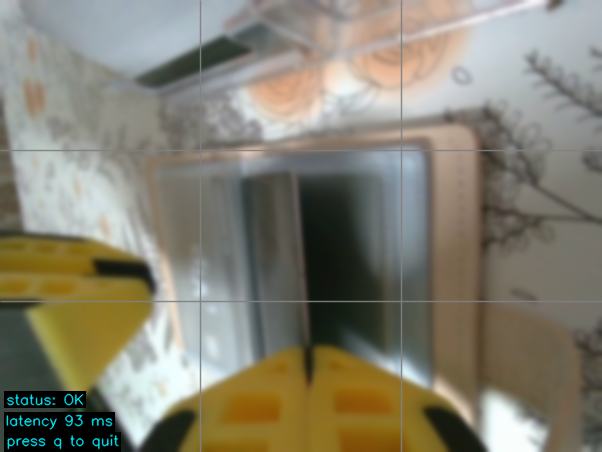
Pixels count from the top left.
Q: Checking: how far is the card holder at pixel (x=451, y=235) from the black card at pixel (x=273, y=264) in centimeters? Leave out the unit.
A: 5.6
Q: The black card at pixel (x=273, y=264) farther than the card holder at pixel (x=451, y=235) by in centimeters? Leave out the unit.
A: 3.3
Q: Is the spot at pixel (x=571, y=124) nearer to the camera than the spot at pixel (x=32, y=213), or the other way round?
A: spot at pixel (x=571, y=124)
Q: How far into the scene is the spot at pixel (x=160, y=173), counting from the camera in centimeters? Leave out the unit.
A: 17.3
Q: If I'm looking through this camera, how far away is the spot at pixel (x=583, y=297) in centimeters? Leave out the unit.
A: 7.3
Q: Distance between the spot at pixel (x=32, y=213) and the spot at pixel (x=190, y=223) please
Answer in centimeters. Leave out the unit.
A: 40.6
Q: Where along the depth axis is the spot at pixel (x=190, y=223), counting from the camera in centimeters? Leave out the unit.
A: 15.8
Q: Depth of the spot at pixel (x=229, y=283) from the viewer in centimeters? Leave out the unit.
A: 14.4
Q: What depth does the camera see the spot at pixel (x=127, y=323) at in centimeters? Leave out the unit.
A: 12.9
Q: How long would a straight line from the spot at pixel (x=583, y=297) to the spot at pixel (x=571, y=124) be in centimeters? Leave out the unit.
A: 3.4
